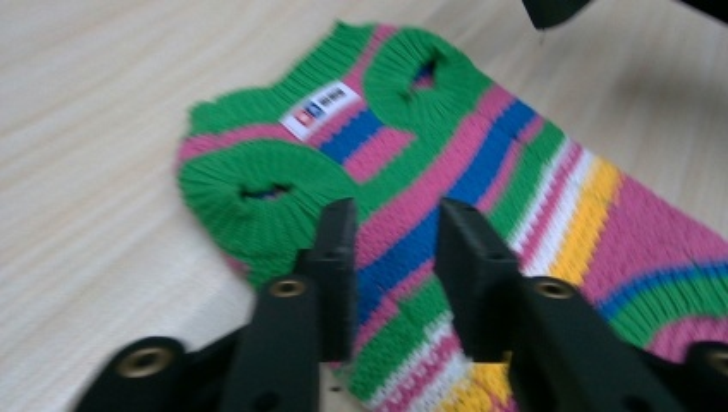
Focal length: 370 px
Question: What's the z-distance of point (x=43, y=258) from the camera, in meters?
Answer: Close to 0.134 meters.

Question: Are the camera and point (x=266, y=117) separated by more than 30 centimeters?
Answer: Nope.

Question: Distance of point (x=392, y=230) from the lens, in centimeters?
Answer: That's 14.5 centimeters.

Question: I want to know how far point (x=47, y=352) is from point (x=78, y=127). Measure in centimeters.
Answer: I'd say 9.4 centimeters.

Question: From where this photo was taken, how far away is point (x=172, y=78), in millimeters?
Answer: 183 millimeters.

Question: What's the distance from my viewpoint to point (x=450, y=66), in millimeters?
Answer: The camera is 198 millimeters from point (x=450, y=66).

